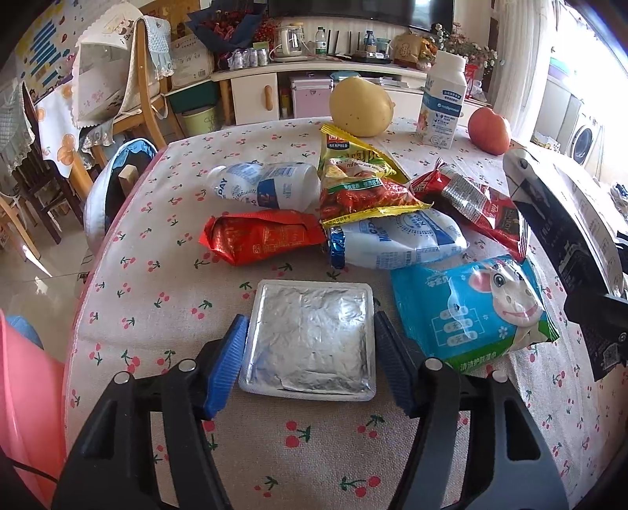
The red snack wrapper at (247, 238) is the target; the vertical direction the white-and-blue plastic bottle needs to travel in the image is down.
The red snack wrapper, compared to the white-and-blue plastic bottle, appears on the left side in the image.
